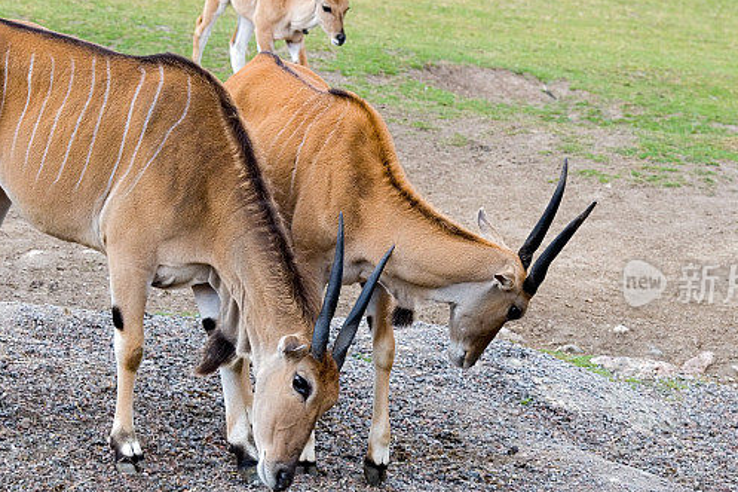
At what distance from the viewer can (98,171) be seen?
17.7 feet

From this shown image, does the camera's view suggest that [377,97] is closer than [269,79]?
No

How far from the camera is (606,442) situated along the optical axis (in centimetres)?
668

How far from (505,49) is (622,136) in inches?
122

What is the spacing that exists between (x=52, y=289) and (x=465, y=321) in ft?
12.4

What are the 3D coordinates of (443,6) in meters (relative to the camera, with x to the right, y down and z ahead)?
(1.07, -3.45, 18.62)

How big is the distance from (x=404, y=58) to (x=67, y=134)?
10132 mm

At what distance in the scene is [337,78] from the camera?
46.8 feet

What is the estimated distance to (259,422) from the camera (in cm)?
498

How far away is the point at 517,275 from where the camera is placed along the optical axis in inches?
217

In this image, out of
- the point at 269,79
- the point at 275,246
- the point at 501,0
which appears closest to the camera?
the point at 275,246

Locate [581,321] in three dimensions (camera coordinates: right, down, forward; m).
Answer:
(1.51, 0.54, 9.10)

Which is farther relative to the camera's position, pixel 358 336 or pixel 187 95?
pixel 358 336

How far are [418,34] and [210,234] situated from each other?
11856 millimetres

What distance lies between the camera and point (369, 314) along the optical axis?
5.84m

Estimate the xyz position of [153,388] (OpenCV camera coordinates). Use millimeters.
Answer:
(-1037, 687, 6154)

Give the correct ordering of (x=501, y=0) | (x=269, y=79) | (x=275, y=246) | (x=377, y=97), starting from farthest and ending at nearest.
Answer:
(x=501, y=0) → (x=377, y=97) → (x=269, y=79) → (x=275, y=246)

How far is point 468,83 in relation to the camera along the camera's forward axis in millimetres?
14891

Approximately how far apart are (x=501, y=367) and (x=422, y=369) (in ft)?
1.72

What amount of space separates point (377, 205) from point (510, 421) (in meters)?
1.60

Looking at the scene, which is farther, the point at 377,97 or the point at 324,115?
the point at 377,97

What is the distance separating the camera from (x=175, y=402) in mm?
6052

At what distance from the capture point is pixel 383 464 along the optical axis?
224 inches
